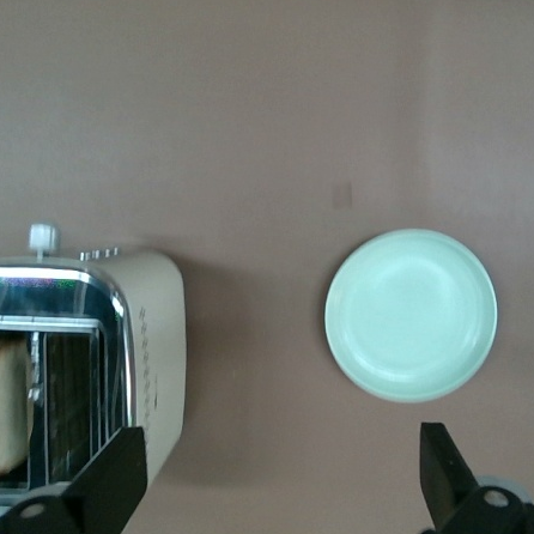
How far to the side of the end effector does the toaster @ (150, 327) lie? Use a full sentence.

The sideways correction needed to align the end effector with the toaster @ (150, 327) is 139 mm to the left.

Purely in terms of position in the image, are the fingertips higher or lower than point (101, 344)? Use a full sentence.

The fingertips are lower in the image.

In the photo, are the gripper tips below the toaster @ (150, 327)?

Yes.

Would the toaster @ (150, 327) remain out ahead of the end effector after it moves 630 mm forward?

No.

